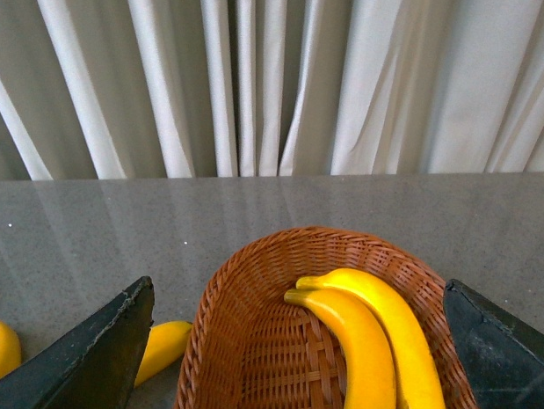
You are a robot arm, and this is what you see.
Please compute the straight-line distance between the spot at pixel 505,180 and the wicker basket at pixel 244,347. In cm, please. Use a full sentence. A string stretched from the spot at pixel 505,180 to the wicker basket at pixel 244,347 would measure 60.6 centimetres.
camera to the wicker basket at pixel 244,347 distance pls
In cm, please. Use a full sentence. The range from the camera to the wicker basket at pixel 244,347 is 34.0 centimetres.
Tell me the depth offset from the spot at pixel 346,237 to the spot at pixel 18,161. In cm, please. Use a full sentence. The depth of the spot at pixel 18,161 exceeds that of the spot at pixel 346,237 by 27.3 centimetres.
The spot at pixel 283,248 or the spot at pixel 452,154, which one's closer? Use a full sentence. In the depth comparison of the spot at pixel 452,154 and the spot at pixel 283,248, the closer one is the spot at pixel 283,248.
dist the spot at pixel 430,226 to the spot at pixel 346,237, in cm? Use a full sentence. The spot at pixel 430,226 and the spot at pixel 346,237 sit about 20.9 centimetres from each other.
What's the camera's distance to the spot at pixel 505,180, in cm? Use a full sentence. Relative to the camera, the spot at pixel 505,180 sits at a depth of 66.8 centimetres.
What depth would a depth sensor at the camera report for the spot at pixel 407,164, in cm? Use a full sentence. The spot at pixel 407,164 appears at a camera distance of 69.0 centimetres.
What distance is the spot at pixel 430,226 from the camera at, in cm? Use a full sentence. The spot at pixel 430,226 lies at roughly 53.9 centimetres from the camera.
